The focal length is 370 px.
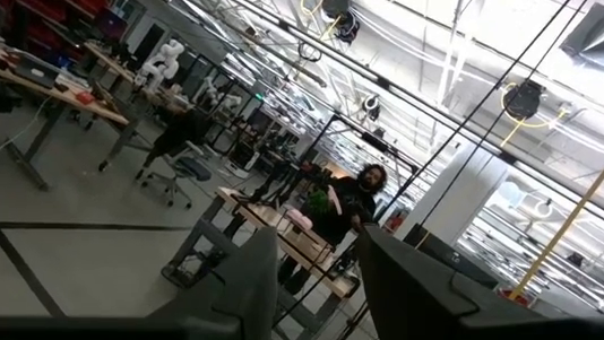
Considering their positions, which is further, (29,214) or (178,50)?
(178,50)

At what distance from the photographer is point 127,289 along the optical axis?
2342 mm

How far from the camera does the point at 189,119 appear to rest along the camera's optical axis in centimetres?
418.3

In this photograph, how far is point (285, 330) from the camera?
2772mm

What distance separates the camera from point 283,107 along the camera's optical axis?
499.7 centimetres

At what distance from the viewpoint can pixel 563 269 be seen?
287.9 cm

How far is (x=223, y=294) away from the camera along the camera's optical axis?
0.063 m

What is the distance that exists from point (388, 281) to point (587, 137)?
13.377 feet

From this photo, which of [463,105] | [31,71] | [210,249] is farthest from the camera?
[463,105]

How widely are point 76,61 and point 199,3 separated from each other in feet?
5.835

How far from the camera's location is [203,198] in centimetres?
510.4

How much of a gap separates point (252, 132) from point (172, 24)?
6.115ft

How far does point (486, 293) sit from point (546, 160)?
14.190 ft

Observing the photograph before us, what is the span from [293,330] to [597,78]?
2.806m

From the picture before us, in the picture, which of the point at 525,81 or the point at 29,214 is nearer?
the point at 29,214

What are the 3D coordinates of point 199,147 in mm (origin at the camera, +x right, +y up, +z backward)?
(-1228, 269, -4322)

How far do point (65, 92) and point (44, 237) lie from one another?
40.63 inches

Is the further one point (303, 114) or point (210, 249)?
point (303, 114)

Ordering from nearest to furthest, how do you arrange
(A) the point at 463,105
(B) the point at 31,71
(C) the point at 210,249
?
(B) the point at 31,71 → (C) the point at 210,249 → (A) the point at 463,105

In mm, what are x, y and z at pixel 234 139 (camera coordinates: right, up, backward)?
(-907, 407, -4872)

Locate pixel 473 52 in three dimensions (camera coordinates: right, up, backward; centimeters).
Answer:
(154.1, 106.0, -339.1)

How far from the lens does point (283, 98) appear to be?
16.331ft

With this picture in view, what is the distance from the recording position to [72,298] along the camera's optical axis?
1.957m
